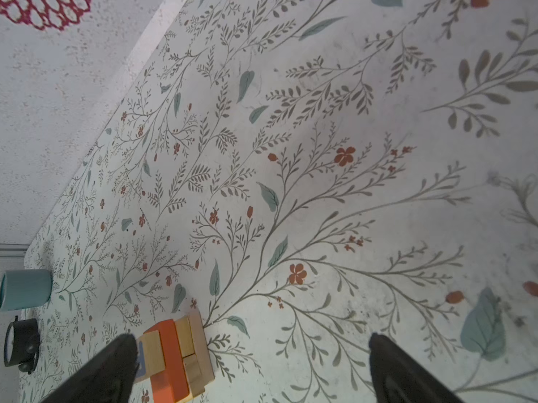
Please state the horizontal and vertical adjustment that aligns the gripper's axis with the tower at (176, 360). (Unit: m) 0.064 metres left / 0.112 metres down
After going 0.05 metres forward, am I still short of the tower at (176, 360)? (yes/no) Yes
